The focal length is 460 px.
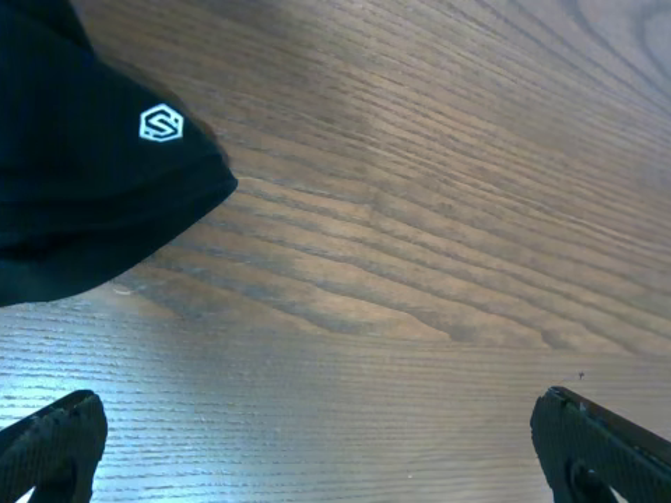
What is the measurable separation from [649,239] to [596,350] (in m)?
0.101

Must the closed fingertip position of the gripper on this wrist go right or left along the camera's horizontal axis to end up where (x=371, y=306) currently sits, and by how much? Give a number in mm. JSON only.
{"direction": "right", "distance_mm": 23}

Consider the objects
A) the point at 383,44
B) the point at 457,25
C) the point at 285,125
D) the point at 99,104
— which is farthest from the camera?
the point at 457,25

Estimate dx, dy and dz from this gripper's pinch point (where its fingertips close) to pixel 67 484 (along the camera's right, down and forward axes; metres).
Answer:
(-0.045, 0.009, -0.014)

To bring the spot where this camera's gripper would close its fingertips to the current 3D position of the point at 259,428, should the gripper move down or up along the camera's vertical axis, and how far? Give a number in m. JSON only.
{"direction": "down", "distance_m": 0.055}

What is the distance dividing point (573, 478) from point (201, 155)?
0.560 feet

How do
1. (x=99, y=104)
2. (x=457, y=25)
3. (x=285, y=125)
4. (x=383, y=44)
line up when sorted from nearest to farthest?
(x=99, y=104) → (x=285, y=125) → (x=383, y=44) → (x=457, y=25)

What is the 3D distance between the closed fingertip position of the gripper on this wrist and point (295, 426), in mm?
152

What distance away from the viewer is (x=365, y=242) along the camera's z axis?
248mm

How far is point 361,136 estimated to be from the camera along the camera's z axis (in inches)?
9.58

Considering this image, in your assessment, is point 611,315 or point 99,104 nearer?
point 99,104

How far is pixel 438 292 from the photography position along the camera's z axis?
10.71 inches

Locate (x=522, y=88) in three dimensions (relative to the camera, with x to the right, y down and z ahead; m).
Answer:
(0.119, -0.104, 0.294)

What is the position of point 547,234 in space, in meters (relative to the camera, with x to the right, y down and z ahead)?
(0.143, -0.012, 0.311)

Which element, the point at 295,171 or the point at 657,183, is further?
the point at 657,183

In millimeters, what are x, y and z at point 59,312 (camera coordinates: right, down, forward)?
(-115, 25, 184)

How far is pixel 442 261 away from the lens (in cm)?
27.2

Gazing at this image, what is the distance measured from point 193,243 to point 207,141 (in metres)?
0.047

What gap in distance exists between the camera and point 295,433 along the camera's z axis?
235 millimetres

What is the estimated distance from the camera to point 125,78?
7.13 inches

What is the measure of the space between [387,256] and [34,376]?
0.579ft

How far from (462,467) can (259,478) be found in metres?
0.134

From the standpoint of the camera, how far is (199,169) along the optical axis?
7.61 inches

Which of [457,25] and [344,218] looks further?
[457,25]

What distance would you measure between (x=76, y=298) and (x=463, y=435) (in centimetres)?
23.5

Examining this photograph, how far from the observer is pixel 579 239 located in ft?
1.068

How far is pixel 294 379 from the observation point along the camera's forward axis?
0.765ft
